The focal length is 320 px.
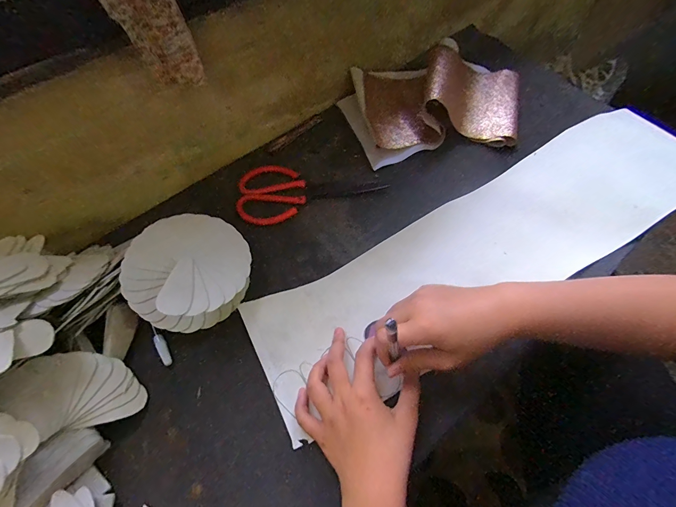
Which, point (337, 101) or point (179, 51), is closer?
point (179, 51)

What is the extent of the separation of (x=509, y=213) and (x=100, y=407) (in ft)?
1.671

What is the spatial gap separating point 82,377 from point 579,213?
59.4 centimetres

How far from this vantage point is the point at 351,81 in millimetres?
509

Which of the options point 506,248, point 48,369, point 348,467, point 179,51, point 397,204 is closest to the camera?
point 348,467

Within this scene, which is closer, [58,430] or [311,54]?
[58,430]

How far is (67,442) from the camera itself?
29.2 centimetres

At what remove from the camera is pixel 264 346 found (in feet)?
1.179

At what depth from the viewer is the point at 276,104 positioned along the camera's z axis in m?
0.480

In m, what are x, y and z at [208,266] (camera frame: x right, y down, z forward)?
(-0.143, 0.014, 0.358)

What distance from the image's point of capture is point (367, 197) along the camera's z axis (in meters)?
0.452

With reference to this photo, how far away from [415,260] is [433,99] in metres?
0.227

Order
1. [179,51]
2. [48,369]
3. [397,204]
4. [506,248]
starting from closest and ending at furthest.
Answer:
[48,369] → [179,51] → [506,248] → [397,204]

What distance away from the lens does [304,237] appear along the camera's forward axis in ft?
1.410

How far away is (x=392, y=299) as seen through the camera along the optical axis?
0.379 meters

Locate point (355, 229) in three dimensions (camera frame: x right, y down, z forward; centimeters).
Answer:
(2.3, -3.1, 42.9)

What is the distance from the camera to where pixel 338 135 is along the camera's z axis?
1.661 feet

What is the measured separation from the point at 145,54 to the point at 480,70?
0.486 metres

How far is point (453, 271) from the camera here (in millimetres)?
388

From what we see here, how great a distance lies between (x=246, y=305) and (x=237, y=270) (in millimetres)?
43

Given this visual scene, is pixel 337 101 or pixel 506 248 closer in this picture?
pixel 506 248

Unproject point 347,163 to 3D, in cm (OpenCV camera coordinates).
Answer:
(1.4, -13.4, 48.1)

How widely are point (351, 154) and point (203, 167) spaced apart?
217 mm
